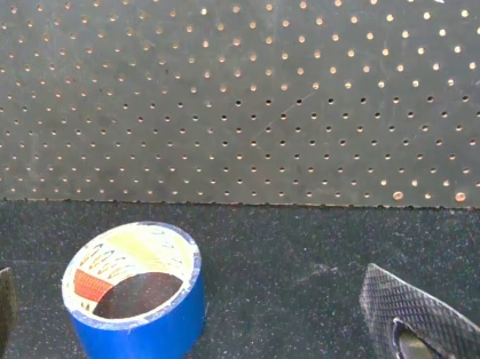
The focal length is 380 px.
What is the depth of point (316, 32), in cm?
29.0
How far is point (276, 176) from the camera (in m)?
0.348
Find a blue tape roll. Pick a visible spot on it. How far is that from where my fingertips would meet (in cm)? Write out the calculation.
Where the fingertips would meet: at (190, 272), depth: about 9.9 cm
Blue tape roll: at (159, 334), depth: about 21.6 cm
Ahead = object depth - fingertip depth = 21.6 - 9.9 = 11.7 cm
Right of the fingertips: about -1.7 cm
Down from the fingertips: about 7.2 cm
Distance = sqrt(ahead^2 + right^2 + down^2) = sqrt(11.7^2 + (-1.7)^2 + 7.2^2) = 13.8 cm
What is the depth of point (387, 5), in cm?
27.4
